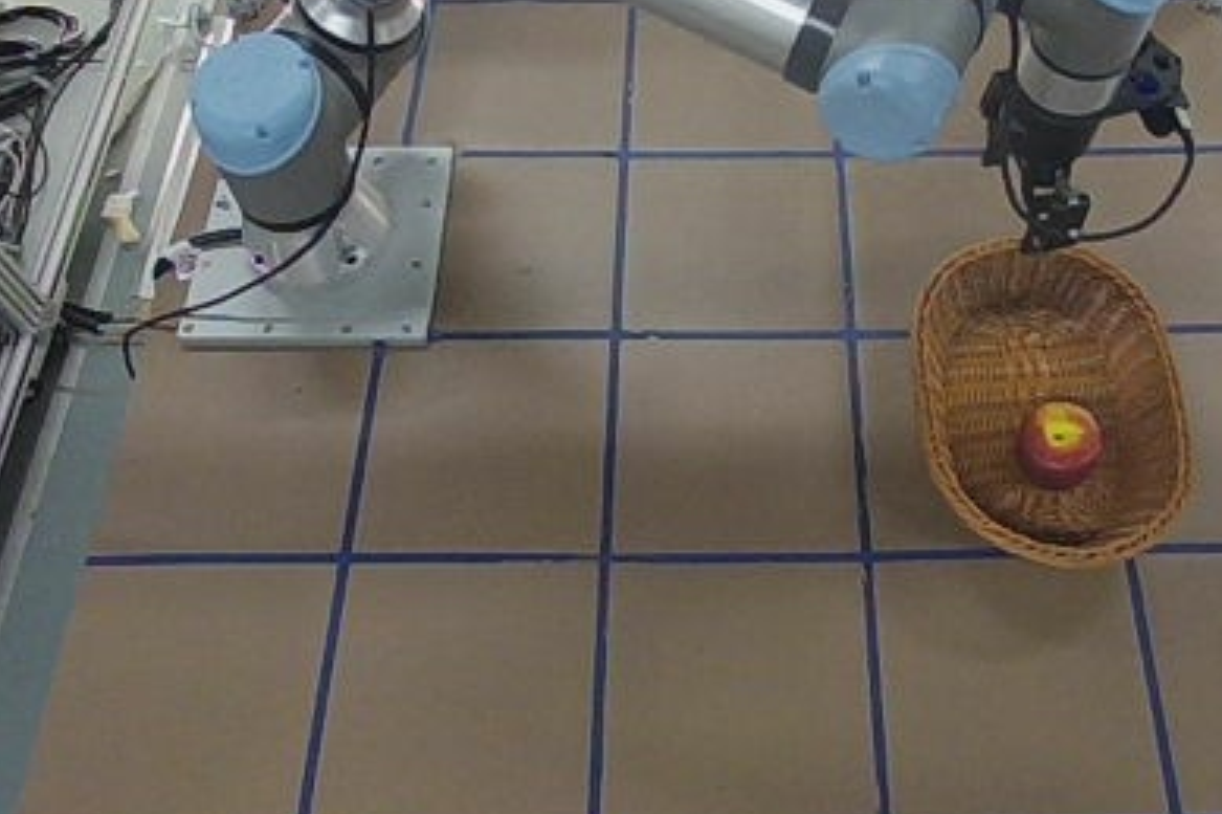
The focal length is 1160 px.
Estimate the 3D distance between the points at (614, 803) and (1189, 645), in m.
0.518
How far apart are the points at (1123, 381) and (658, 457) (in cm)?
45.3
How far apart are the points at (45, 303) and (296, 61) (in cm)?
127.6
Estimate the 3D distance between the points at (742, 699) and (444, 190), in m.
0.641
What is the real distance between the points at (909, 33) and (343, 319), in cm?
71.8
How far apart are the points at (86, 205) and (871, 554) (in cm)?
176.5
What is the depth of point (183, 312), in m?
1.185
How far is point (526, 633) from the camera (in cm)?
103.0
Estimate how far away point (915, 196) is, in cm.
126.8
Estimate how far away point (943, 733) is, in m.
0.984
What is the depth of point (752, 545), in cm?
107.0
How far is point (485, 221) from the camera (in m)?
1.258
